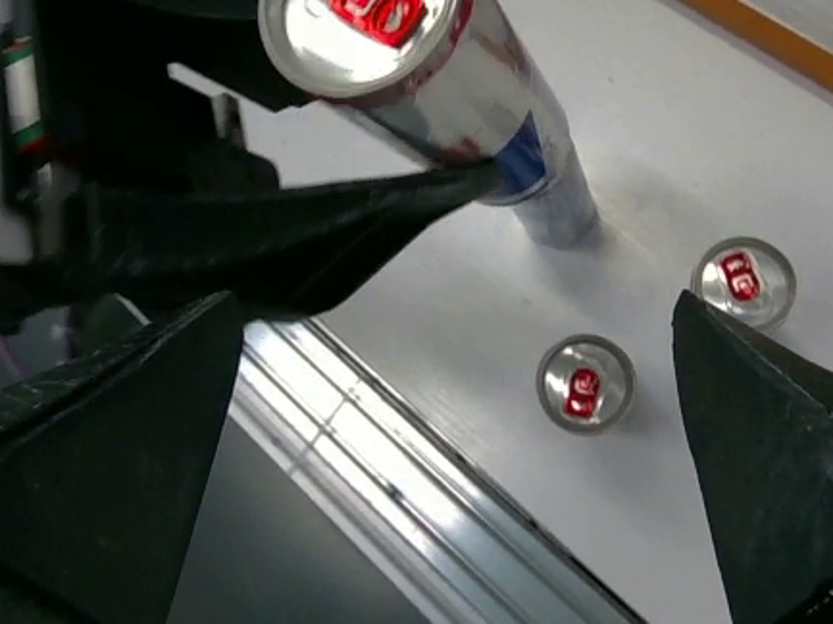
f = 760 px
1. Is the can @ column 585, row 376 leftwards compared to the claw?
no
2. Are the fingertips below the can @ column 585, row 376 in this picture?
no
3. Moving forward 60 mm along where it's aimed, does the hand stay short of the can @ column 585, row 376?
yes
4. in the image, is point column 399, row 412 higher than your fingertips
no
